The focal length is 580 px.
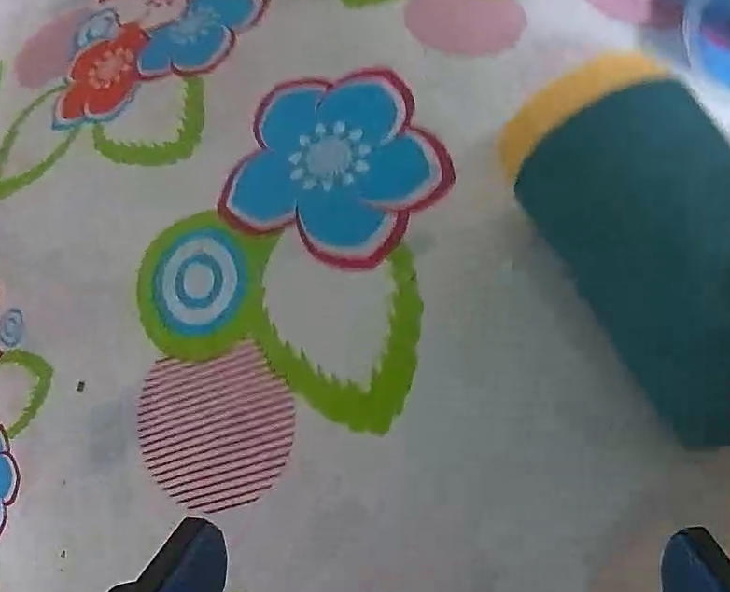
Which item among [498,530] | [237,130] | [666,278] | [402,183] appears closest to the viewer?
[666,278]

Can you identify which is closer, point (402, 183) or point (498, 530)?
point (498, 530)

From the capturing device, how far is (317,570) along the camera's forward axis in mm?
159

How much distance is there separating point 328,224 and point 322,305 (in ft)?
0.101

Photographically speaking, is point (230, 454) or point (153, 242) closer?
point (230, 454)

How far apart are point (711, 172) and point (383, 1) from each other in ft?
0.601

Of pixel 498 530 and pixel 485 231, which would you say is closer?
pixel 498 530

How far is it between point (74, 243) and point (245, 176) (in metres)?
0.081

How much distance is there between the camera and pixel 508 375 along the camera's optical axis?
0.173m

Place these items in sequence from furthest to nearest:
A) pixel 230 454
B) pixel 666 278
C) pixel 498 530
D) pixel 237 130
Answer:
pixel 237 130 > pixel 230 454 > pixel 498 530 > pixel 666 278

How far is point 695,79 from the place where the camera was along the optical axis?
8.21 inches

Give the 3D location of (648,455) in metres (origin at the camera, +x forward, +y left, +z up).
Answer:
(0.156, -0.087, -0.048)

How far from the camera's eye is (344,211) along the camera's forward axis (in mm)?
205

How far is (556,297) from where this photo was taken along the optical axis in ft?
0.592

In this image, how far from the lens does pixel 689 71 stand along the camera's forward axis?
21.1 cm

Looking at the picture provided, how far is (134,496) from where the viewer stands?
0.582 feet

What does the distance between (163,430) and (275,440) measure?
0.137ft

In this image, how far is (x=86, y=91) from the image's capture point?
26.3cm

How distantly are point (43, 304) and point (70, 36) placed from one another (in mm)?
182

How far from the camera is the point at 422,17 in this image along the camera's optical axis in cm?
24.2

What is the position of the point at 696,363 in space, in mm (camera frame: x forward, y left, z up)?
(124, -82, -15)

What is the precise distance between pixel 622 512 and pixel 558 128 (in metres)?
0.115

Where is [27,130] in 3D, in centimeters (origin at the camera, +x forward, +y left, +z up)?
(26.2, 18.3, 9.3)
